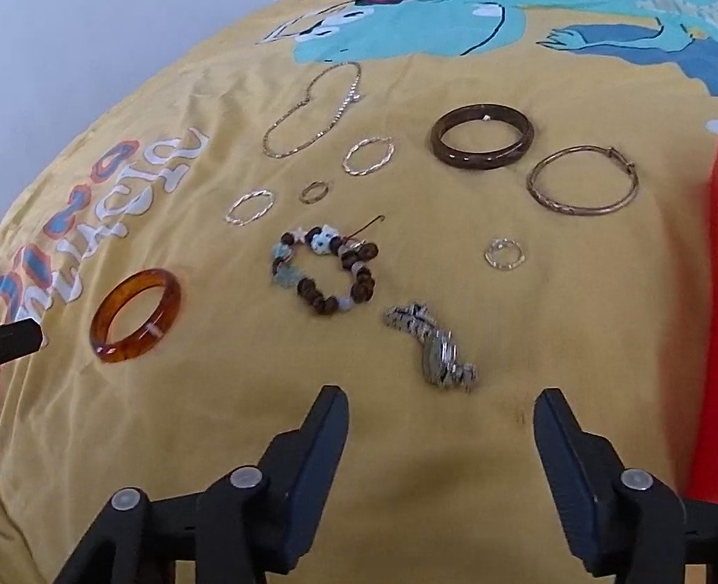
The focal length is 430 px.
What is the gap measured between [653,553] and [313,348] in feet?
0.553

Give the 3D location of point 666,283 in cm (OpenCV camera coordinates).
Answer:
(14.2, -0.4, 16.0)

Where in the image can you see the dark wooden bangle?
(481, 138)

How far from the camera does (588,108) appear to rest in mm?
264

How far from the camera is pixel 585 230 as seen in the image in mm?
197

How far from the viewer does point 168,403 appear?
0.664ft

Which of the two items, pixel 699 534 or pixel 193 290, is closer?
pixel 699 534

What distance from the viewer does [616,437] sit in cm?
13.1

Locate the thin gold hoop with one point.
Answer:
[583, 181]

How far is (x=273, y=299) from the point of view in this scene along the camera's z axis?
229 millimetres

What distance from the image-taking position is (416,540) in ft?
0.438

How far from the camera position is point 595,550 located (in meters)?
0.057

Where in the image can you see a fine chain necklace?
(313,111)

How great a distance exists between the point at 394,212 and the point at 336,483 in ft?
0.514

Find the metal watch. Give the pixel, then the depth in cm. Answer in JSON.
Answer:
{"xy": [435, 347], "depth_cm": 18.2}

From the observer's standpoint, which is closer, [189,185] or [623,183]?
[623,183]

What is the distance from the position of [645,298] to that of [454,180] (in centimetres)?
13.6

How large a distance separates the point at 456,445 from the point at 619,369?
73 mm

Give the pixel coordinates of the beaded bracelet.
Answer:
(326, 273)

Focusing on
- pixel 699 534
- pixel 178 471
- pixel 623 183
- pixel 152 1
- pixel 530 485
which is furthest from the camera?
pixel 152 1

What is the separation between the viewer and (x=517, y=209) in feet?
0.730

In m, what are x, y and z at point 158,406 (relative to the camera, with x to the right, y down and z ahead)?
(-0.108, 0.059, 0.203)
